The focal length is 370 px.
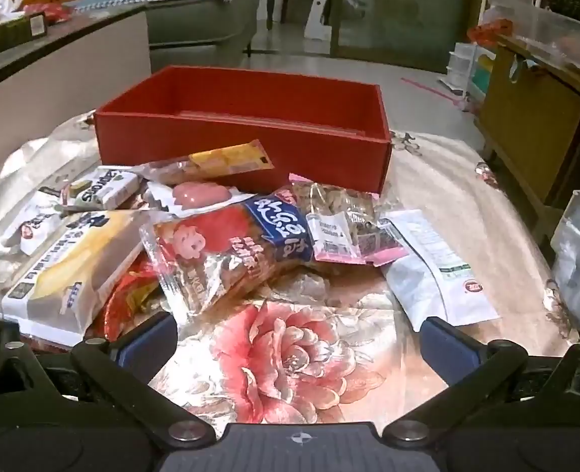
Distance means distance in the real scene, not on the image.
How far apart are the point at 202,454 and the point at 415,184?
380 mm

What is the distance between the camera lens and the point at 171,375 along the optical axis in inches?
8.47

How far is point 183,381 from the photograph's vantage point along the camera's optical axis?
21.4 cm

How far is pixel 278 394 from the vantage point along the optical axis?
21.2 cm

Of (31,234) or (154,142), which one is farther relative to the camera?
(154,142)

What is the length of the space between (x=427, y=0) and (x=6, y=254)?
2.08 meters

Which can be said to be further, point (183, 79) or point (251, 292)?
point (183, 79)

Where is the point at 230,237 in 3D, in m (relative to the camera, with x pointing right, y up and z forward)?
(-0.041, -0.001, 0.257)

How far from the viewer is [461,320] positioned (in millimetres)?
226

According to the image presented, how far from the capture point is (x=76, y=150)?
0.40 m

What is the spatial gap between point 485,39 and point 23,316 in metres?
1.33

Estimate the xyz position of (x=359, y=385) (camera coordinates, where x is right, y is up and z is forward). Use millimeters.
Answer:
(43, -93, 218)

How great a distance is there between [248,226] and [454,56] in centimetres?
168.5

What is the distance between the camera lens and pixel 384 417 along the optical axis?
20.2 cm

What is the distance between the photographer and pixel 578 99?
0.49 m

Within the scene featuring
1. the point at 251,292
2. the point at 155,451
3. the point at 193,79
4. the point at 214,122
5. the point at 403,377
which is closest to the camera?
the point at 155,451

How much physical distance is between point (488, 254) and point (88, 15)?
0.87 meters

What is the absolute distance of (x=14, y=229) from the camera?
0.882 feet

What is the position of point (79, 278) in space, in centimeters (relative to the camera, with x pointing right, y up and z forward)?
(-12.9, -2.6, 20.4)

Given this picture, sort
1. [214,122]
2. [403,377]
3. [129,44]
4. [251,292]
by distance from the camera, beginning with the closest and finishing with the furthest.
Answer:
[403,377] < [251,292] < [214,122] < [129,44]

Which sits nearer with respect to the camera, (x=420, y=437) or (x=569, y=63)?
(x=420, y=437)

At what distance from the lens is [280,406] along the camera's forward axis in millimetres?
206

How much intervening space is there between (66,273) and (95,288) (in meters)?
0.03
